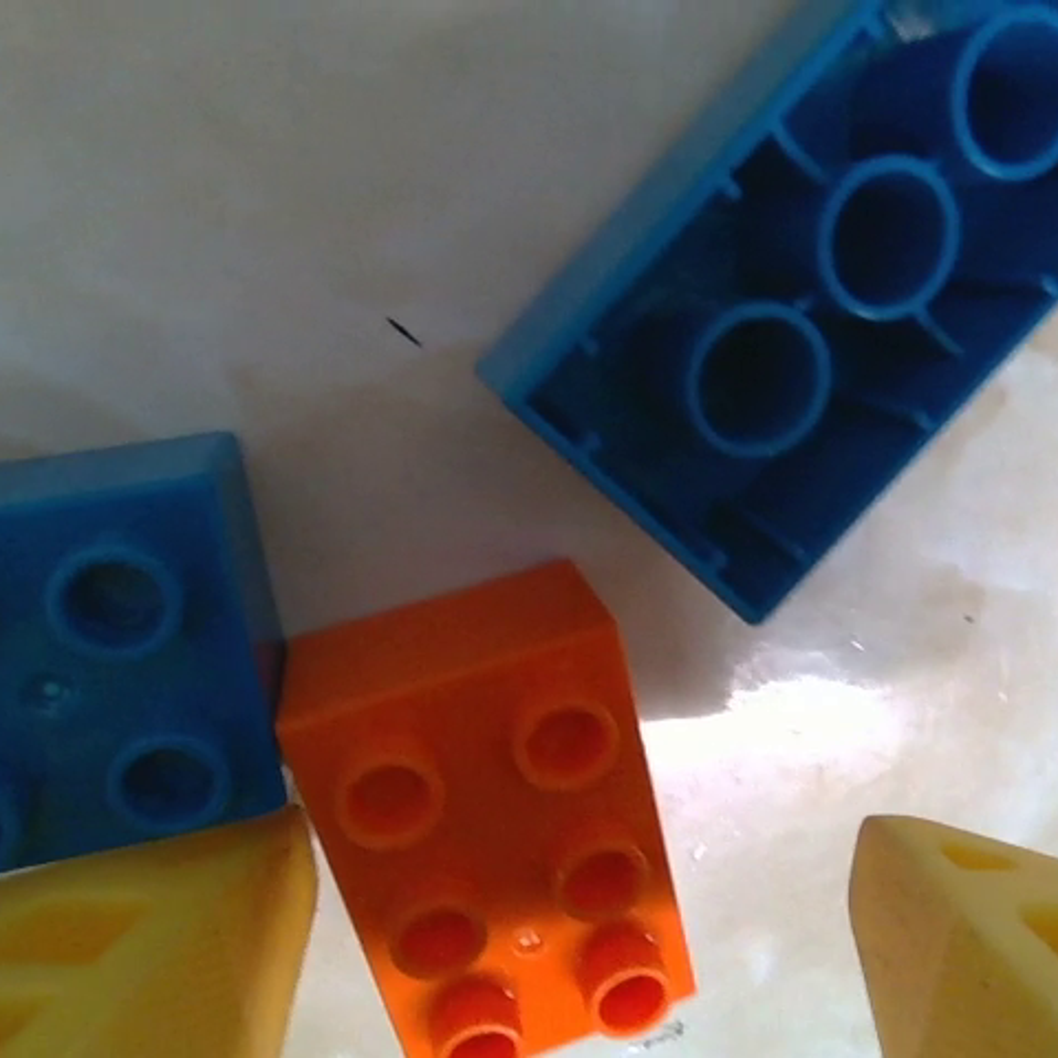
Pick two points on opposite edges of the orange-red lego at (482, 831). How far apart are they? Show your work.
Physical size ~ 3.1 cm
Edges: (333, 876), (650, 781)
Size in pixels = sqrt((650 - 333)**2 + (876 - 781)**2) = 331 px
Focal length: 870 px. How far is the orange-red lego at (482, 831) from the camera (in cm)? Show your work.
Depth = focal length * physical size / size in pixels = 870 * 3.1 / 331 = 8.1 cm
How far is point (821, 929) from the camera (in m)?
0.12
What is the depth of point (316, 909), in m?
0.10
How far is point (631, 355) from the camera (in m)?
0.08
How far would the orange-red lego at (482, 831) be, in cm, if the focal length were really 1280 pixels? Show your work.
Depth = focal length * physical size / size in pixels = 1280 * 3.1 / 331 = 12.0 cm
